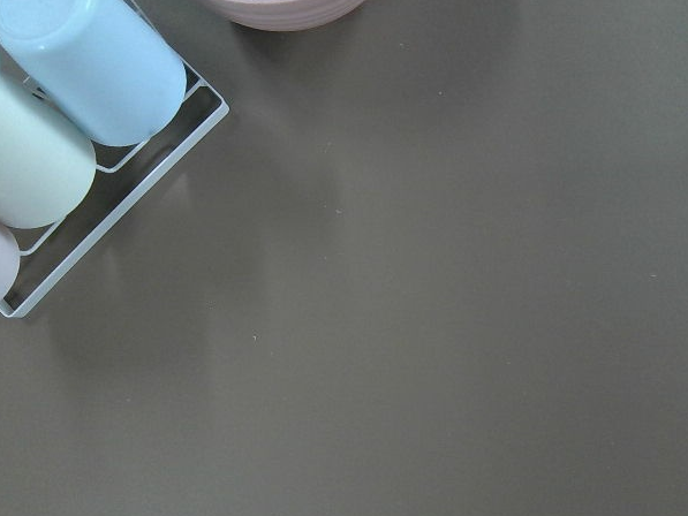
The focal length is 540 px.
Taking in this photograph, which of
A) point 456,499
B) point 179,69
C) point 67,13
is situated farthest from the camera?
point 456,499

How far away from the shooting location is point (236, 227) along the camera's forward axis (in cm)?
39.7

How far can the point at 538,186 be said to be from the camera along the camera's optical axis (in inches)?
15.24

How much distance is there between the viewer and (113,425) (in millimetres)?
385

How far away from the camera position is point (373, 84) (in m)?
0.404

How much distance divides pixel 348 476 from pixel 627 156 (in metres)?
0.302

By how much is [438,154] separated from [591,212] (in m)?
0.116

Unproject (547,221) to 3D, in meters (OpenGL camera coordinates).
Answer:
(0.146, 0.026, -0.384)

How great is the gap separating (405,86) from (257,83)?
0.368 ft

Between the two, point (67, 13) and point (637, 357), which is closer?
point (67, 13)

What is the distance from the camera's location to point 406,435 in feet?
1.220

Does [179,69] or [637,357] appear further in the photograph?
[637,357]

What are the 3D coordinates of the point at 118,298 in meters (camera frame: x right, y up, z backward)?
(-0.167, -0.030, -0.396)

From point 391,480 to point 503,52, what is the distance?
1.053 ft

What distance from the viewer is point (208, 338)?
0.389 metres

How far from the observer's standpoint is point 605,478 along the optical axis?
361 millimetres

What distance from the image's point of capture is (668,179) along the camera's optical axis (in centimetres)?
38.2

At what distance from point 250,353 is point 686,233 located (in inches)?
12.62

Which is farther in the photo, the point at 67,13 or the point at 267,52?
the point at 267,52

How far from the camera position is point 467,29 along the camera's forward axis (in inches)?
15.92

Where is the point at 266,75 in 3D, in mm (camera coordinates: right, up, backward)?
(-59, 140, -410)

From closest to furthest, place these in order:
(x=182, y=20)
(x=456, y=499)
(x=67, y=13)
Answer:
(x=67, y=13) → (x=456, y=499) → (x=182, y=20)

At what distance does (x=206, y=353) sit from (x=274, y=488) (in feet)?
0.349
